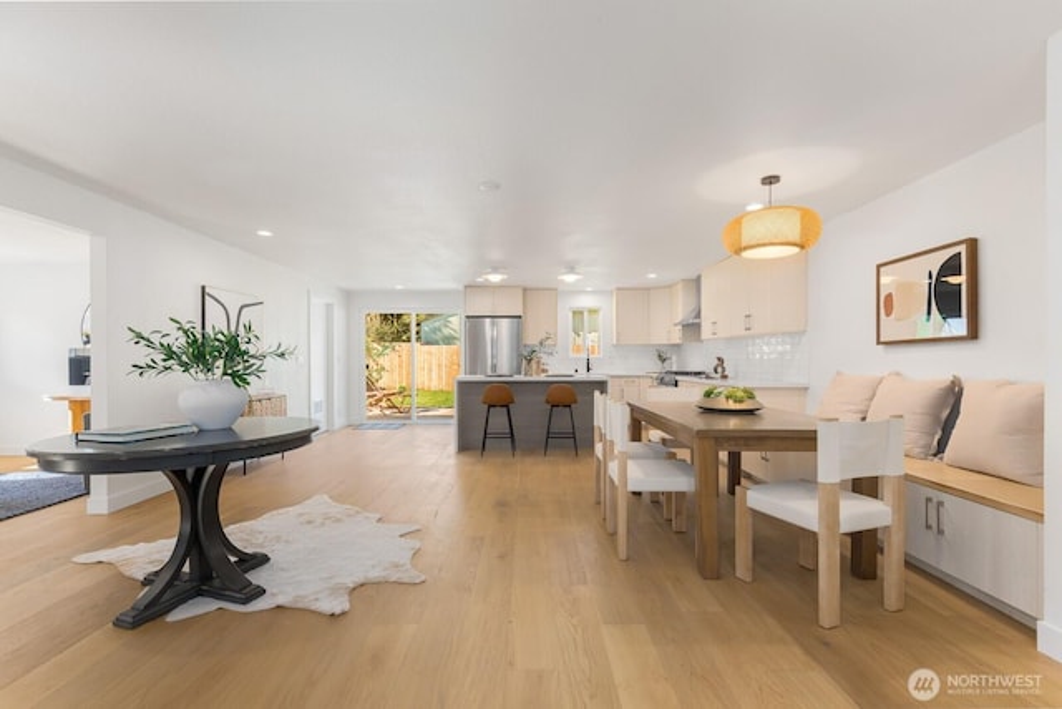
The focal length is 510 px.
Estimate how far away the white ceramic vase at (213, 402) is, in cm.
258.4
